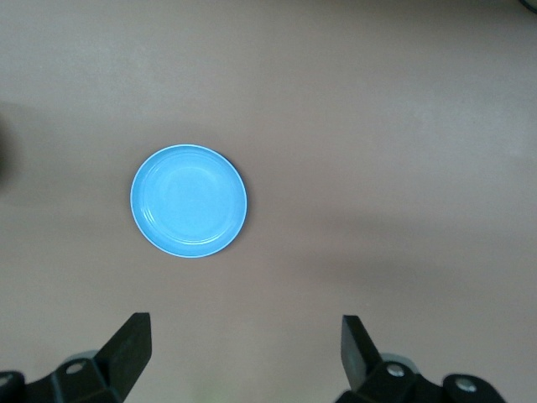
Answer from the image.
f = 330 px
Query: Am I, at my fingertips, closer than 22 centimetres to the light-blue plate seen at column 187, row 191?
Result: nope
